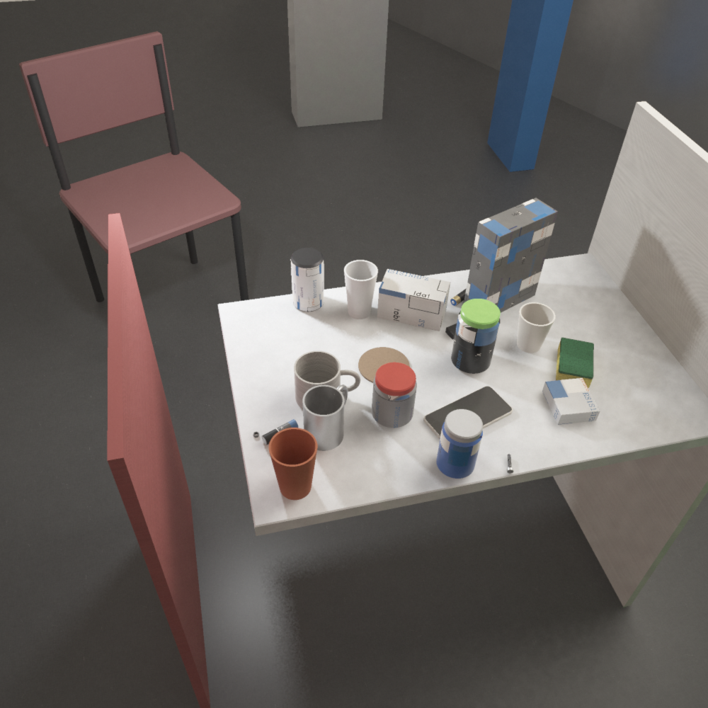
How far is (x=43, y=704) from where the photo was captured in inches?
60.34

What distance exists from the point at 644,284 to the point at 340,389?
0.709 metres

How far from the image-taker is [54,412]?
83.60 inches

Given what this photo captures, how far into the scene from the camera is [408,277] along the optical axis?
141.2cm

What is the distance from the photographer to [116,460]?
885 millimetres

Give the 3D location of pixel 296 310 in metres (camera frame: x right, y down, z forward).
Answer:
(-0.121, -0.091, 1.454)

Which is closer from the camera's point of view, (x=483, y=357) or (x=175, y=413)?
(x=483, y=357)

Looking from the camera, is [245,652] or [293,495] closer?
[293,495]

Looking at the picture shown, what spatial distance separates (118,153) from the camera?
3237mm

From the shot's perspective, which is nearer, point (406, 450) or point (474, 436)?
point (474, 436)

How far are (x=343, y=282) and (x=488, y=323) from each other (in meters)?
1.406

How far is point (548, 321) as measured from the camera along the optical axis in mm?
1360

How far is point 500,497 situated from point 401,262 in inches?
43.20

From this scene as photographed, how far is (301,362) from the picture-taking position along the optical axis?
4.126 feet

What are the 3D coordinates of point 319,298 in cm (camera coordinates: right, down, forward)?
(-7.1, -11.5, 143.5)

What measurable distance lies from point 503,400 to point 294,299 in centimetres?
47.4

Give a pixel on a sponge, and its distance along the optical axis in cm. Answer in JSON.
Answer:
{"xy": [575, 360], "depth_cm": 132.4}

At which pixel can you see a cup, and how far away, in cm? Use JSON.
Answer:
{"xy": [292, 453], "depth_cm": 112.6}

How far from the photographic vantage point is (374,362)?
52.99 inches
